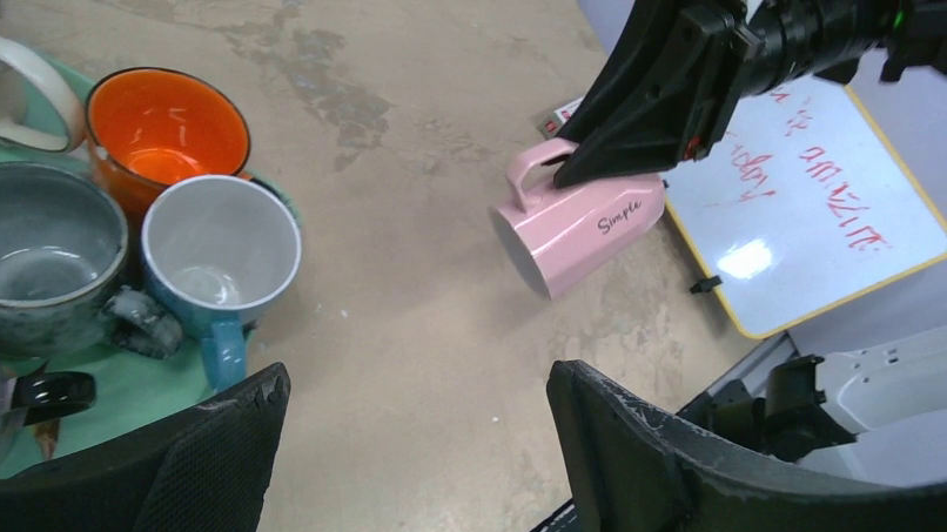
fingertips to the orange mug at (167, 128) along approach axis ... 22.6cm
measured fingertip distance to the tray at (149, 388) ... 25.7cm
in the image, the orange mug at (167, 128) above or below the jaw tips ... above
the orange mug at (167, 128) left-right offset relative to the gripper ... 18.8cm left
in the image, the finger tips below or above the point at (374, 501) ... above
